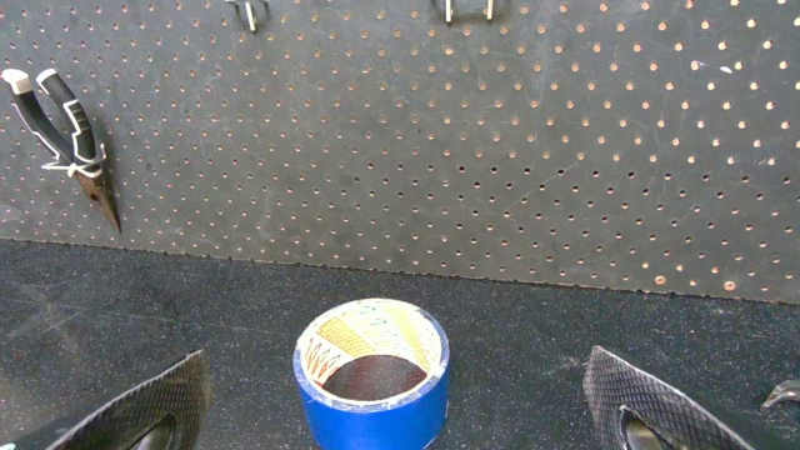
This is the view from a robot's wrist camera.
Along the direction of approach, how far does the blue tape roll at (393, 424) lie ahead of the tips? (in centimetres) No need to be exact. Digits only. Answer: 7
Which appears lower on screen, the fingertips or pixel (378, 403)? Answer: pixel (378, 403)
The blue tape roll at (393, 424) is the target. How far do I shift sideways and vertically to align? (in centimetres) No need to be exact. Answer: left by 0, then down by 12
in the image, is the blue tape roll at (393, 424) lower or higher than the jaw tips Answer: lower
